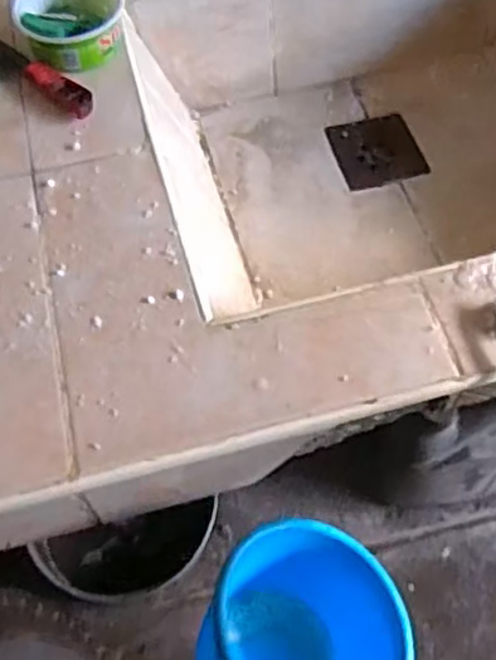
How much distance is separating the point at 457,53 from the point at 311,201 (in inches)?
13.45

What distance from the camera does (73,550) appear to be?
4.110 ft

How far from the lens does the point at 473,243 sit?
868 mm

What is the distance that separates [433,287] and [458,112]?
449mm

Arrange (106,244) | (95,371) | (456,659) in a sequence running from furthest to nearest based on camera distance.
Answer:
(456,659) → (106,244) → (95,371)

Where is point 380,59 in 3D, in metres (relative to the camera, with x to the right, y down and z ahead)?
(0.187, -0.380, 1.000)

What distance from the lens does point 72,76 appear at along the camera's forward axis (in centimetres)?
73.0

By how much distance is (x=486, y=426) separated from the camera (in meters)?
1.06

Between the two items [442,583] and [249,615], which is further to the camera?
[442,583]

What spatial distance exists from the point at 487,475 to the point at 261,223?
56.4 cm

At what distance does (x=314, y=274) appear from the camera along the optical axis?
0.84 m

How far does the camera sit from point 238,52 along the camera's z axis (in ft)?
3.06

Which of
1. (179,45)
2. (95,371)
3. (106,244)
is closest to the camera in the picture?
(95,371)

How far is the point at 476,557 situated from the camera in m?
1.39

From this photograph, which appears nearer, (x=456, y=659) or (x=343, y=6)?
(x=343, y=6)

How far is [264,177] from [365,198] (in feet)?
0.42

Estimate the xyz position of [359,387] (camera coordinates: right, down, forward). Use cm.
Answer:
(8.6, 4.3, 57.8)

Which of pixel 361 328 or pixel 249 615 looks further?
pixel 249 615

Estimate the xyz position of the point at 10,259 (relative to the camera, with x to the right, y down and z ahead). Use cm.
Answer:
(-21.0, -6.3, 64.0)

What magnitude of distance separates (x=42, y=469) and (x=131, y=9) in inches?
22.28

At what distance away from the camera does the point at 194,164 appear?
84.3 centimetres

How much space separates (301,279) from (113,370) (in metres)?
0.32

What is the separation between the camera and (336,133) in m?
0.94
